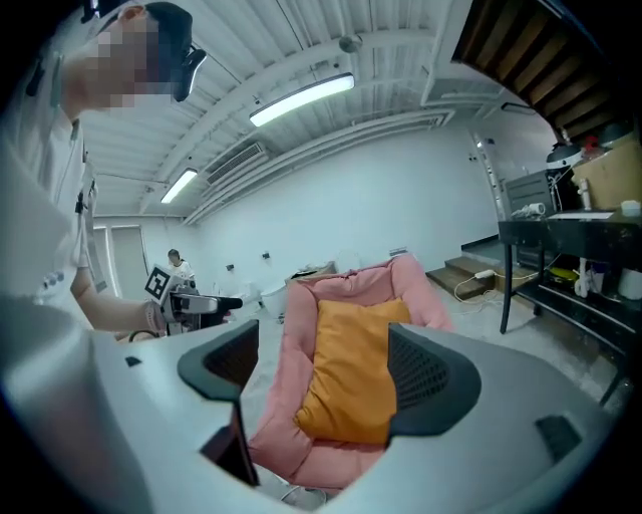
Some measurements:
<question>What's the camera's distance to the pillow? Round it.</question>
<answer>About 0.4 m from the camera.</answer>
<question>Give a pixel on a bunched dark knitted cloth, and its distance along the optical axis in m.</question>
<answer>I don't see a bunched dark knitted cloth.</answer>
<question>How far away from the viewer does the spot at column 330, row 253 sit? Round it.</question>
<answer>Its depth is about 2.7 m.</answer>
